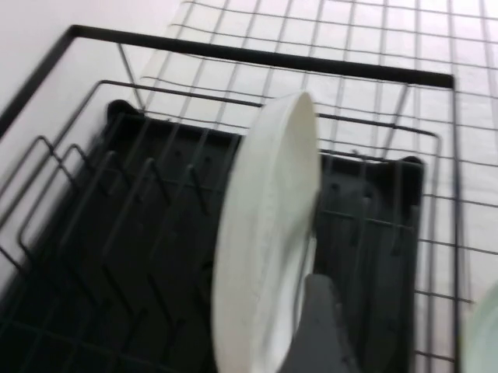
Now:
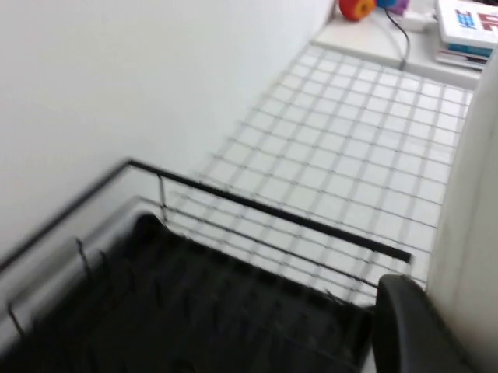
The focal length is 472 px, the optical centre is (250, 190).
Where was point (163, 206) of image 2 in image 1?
[135, 85]
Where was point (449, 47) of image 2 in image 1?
out of view
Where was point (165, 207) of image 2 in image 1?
[137, 87]
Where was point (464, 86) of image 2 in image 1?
out of view
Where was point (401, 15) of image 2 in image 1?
out of view
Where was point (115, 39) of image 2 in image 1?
out of view
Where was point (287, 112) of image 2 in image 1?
out of view
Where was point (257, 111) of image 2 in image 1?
out of view
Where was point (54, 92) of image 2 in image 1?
out of view
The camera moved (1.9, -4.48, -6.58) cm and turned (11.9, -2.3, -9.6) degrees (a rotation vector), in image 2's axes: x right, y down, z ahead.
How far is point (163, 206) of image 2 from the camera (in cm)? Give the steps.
In image 1: (135, 85)
Lens distortion: small
Corrected for the turn = (135, 85) rotated by (-11.9, 2.3, 9.6) degrees = (168, 169)
Shift in y = 169 - 206 = -37 px
Pixels from centre = 169 - 190 = -21 px
Depth = (focal length * move down - pixels from centre * move ahead) / shift = (472 * (-4.48) - (-21) * (-6.58)) / (-37) = (-2114.56 - 138.18) / (-37) = -2252.74 / (-37) = 60.9 cm
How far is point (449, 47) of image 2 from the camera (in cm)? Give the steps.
In image 1: out of view, so can't triangulate
Depth ≈ 90.5 cm
